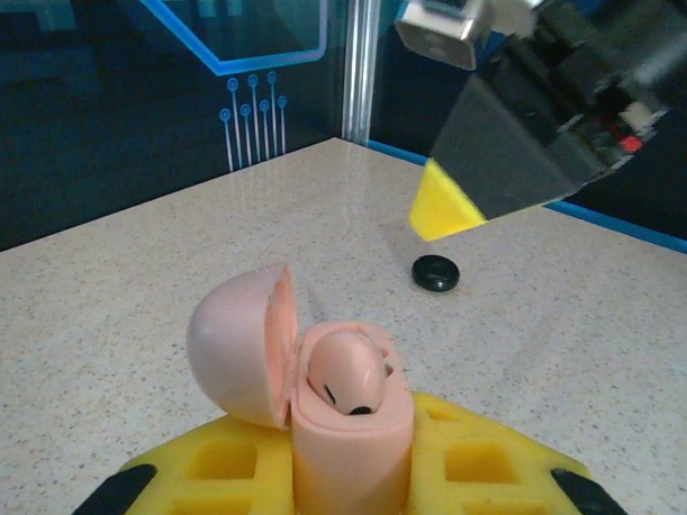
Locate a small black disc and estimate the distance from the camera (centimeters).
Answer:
(435, 271), 44.0 centimeters

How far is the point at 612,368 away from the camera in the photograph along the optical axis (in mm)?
367

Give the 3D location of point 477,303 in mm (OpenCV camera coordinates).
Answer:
(133, 45, 433)

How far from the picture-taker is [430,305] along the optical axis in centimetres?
42.6

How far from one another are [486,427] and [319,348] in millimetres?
30

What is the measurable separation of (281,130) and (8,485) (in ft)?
1.907

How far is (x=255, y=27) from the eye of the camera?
0.608 m

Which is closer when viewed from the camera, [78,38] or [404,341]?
[404,341]

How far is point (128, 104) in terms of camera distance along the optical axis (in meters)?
0.514

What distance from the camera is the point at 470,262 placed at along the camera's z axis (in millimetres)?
492

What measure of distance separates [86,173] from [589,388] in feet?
1.836

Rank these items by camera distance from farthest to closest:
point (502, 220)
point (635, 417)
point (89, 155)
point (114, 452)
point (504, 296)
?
1. point (502, 220)
2. point (89, 155)
3. point (504, 296)
4. point (635, 417)
5. point (114, 452)

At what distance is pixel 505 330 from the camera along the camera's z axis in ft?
1.316

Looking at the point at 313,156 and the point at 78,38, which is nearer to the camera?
the point at 78,38

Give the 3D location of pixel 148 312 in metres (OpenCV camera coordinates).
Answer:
(-0.178, 0.050, 0.399)

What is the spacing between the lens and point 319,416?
0.212 feet

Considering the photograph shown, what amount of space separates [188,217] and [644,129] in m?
0.493

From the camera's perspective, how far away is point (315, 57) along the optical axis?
2.349 feet

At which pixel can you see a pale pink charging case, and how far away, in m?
(353,441), 0.061 m
